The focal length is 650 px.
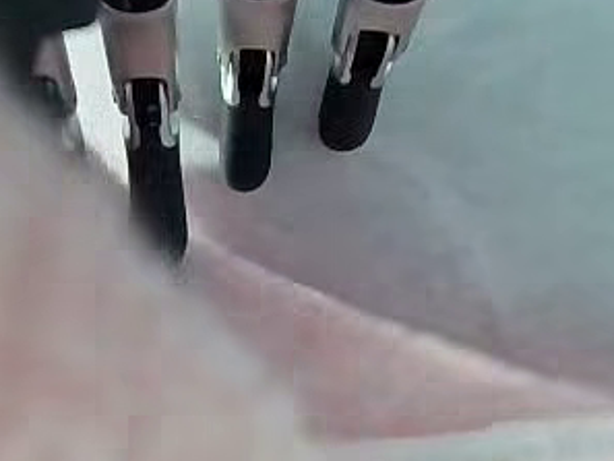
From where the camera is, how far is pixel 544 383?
0.435 ft

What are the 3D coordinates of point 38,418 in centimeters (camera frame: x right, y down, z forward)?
(-2.2, 1.5, 4.9)

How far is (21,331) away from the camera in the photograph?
0.049 metres

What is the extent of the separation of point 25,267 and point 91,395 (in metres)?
0.013

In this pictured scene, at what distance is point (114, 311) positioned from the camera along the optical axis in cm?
6.9

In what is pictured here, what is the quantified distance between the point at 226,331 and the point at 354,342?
26 millimetres

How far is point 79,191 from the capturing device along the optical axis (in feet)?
0.246

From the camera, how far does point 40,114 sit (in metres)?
0.085

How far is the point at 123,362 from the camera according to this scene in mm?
62

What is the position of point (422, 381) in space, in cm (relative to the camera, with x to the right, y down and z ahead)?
(2.0, 2.7, 12.0)

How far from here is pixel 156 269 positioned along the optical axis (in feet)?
0.325

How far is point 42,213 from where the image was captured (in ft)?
0.201

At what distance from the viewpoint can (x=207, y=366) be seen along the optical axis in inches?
3.71

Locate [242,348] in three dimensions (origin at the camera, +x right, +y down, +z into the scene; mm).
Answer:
(-11, 21, 116)
